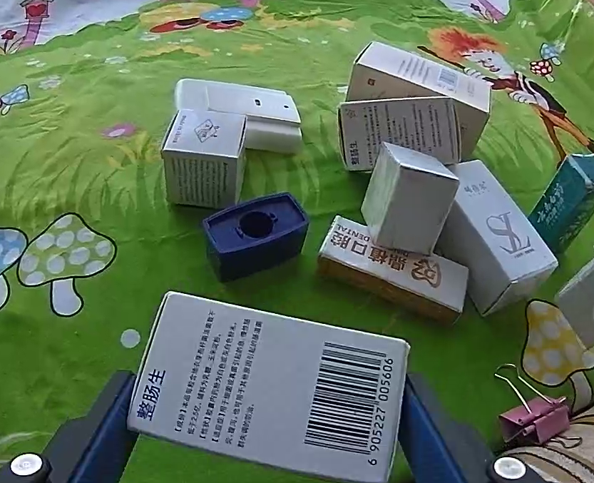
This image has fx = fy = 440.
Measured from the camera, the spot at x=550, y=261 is 21 centimeters away.
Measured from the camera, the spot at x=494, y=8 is 52 centimeters away.
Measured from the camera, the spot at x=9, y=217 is 22 centimeters away.
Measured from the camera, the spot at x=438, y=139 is 24 centimeters away.
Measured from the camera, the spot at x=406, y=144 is 24 centimeters away.
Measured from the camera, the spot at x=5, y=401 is 16 centimeters away.
